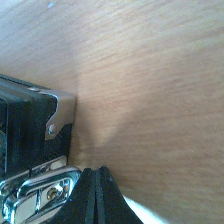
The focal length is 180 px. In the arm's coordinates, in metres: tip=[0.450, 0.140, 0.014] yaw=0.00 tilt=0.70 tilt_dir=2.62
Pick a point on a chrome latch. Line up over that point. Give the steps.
Chrome latch: pixel (38, 191)
Where the gripper would land: (98, 174)
Error right in the picture ≈ -0.009 m
Error up in the picture ≈ 0.002 m
Picture right, in the arm's axes = (cos(yaw), sin(yaw)) = (cos(0.00), sin(0.00)) = (1.000, 0.000)
Picture up, in the arm's axes = (-sin(yaw), cos(yaw)) = (0.000, 1.000)
Move = error right × picture right + error up × picture up = -0.009 × (1.000, 0.000) + 0.002 × (0.000, 1.000) = (-0.009, 0.002) m
New position = tip + move = (0.450, 0.140) + (-0.009, 0.002) = (0.441, 0.142) m
Length of the move = √((-0.009)² + 0.002²) = 0.009 m
Lined up already (within 0.02 m)? 0.009 < 0.02, so yes
